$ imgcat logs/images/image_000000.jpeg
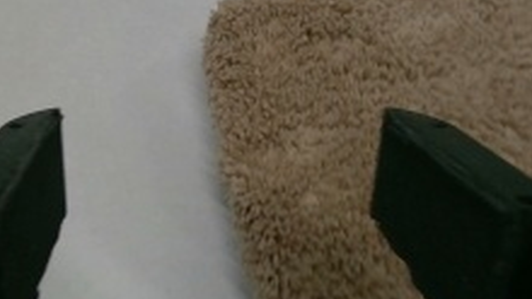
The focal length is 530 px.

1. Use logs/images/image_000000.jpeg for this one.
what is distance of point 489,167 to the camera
8.3 cm
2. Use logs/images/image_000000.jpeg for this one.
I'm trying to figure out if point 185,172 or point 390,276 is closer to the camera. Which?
Point 390,276
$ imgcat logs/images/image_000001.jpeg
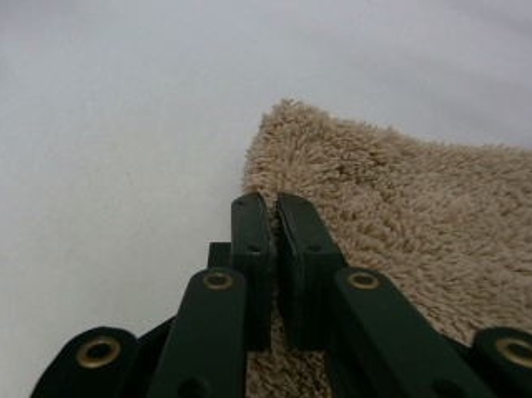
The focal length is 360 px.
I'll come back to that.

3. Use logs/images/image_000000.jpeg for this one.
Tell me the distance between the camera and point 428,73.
16.5 cm
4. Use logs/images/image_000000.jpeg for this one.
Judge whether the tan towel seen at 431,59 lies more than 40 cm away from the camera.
No
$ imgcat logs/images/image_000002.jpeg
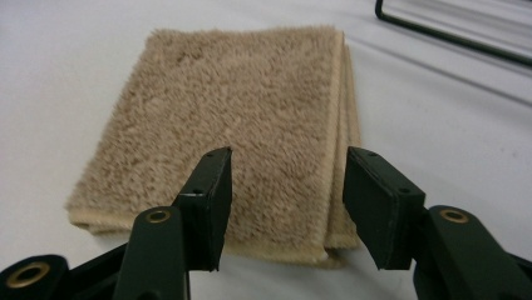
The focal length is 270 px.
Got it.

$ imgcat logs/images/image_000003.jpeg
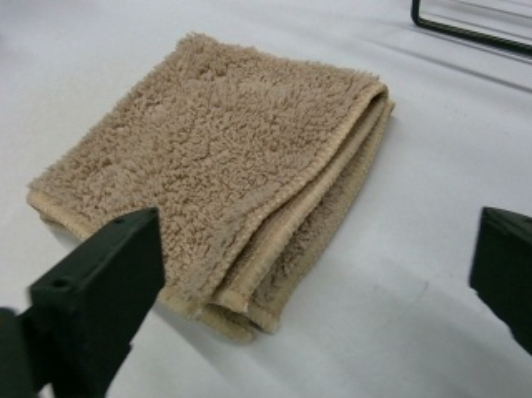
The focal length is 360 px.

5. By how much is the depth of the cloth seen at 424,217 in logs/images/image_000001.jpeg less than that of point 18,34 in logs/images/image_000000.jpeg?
8.7 cm
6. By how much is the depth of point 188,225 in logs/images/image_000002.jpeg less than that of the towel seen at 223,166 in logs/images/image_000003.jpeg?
8.3 cm
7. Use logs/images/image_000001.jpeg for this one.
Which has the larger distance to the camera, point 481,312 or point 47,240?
Point 47,240
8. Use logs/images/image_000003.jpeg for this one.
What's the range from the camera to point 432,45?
19.3 cm
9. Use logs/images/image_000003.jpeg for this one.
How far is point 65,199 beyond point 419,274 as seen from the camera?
3.7 cm
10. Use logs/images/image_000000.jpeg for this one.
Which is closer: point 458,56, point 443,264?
Point 443,264
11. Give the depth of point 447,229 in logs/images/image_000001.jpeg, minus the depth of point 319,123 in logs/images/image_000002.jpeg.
-2.5 cm
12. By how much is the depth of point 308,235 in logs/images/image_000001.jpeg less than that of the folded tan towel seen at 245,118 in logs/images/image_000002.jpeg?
5.1 cm
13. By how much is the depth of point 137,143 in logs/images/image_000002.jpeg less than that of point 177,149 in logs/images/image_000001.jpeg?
2.2 cm
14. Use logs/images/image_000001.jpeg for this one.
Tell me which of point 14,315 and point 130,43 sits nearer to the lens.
Point 14,315
